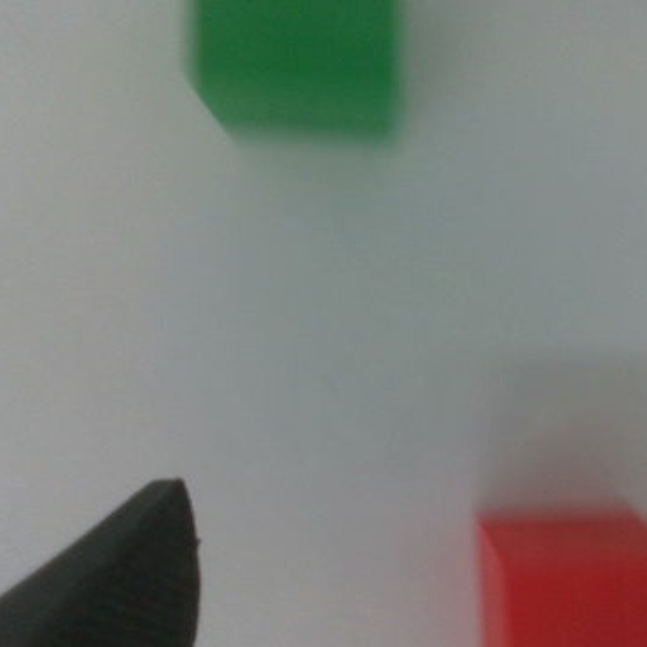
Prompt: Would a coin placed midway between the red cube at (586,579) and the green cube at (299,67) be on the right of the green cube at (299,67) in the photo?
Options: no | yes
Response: yes

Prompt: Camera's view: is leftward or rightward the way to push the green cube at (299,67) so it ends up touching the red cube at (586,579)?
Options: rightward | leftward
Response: rightward

